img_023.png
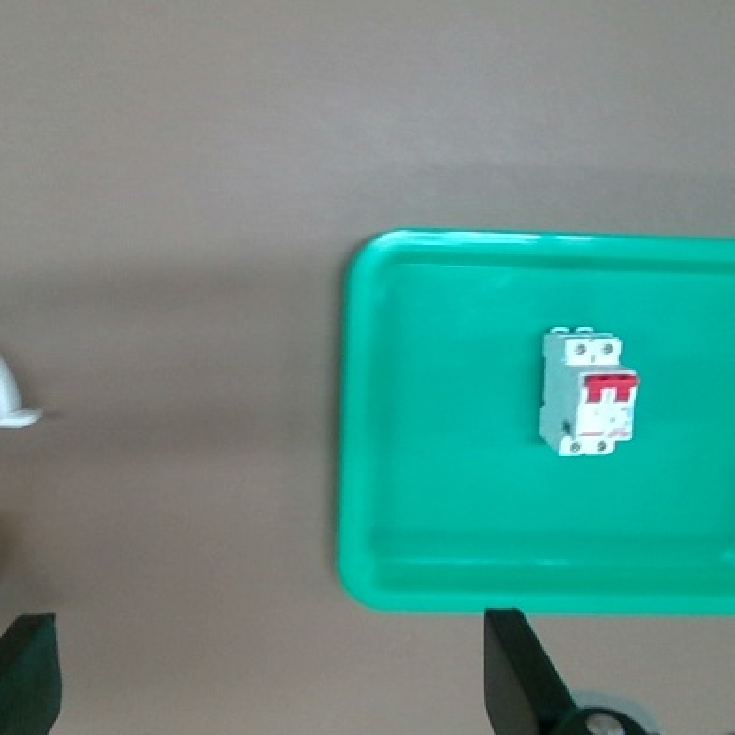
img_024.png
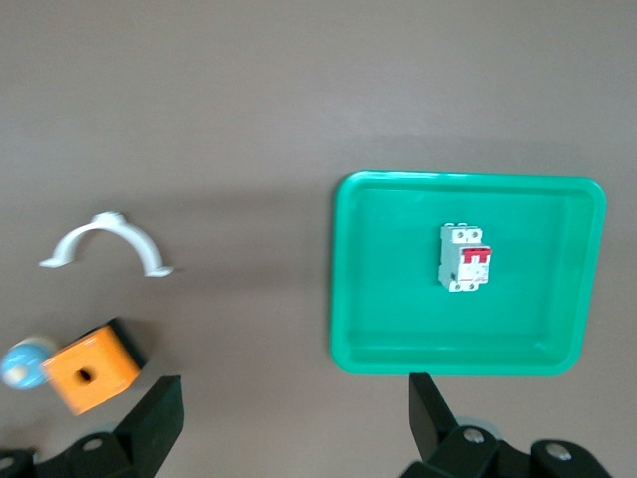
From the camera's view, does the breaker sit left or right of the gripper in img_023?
right

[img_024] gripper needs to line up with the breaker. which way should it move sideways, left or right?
right

